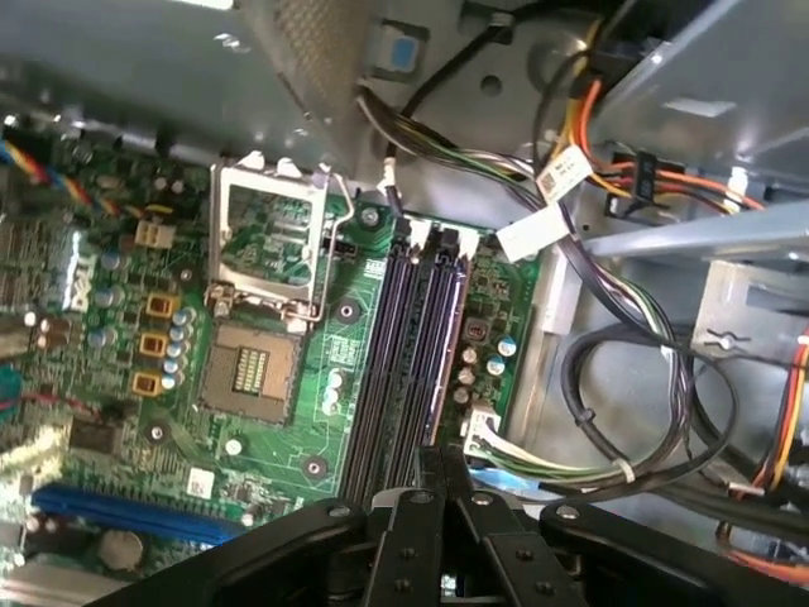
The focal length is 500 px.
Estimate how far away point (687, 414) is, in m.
0.183
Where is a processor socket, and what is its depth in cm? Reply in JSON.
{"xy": [261, 368], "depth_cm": 22.7}
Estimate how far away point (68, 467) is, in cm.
23.2
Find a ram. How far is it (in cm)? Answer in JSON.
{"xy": [444, 340], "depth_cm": 22.1}
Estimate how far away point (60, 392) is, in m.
0.229
